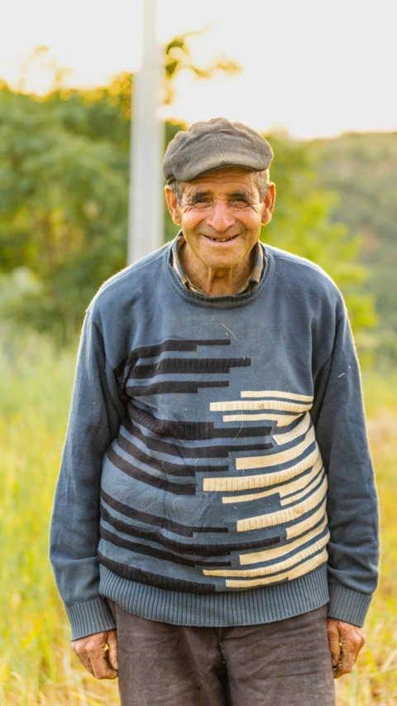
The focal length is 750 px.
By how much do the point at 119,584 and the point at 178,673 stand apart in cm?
25

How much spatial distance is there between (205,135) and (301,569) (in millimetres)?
1004

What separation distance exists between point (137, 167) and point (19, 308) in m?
8.56

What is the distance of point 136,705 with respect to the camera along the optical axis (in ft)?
5.82

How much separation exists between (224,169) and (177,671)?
1.16 m

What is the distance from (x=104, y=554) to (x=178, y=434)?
379 mm

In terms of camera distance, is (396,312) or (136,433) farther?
(396,312)

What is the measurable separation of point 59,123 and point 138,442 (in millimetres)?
12399

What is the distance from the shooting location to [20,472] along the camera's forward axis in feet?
13.9

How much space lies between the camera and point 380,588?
3.34 metres

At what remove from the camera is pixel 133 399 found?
1820 millimetres

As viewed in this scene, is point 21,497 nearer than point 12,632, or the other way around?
point 12,632

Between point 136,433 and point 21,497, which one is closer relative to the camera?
point 136,433

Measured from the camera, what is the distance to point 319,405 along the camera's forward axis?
6.05ft

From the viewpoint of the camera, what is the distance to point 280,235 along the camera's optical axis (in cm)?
1759

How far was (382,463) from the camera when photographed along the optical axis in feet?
15.8

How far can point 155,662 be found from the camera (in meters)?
1.75

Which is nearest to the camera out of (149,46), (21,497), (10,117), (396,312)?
(21,497)

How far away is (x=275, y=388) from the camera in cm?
170

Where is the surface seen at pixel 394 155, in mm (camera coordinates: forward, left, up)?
(48406, -12646, 12726)

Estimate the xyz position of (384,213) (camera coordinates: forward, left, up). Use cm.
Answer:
(4550, -1124, 846)

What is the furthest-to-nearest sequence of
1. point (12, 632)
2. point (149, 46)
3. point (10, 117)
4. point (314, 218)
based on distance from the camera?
point (314, 218) > point (10, 117) > point (149, 46) > point (12, 632)

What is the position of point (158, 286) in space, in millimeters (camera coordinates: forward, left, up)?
(1765, 94, 155)
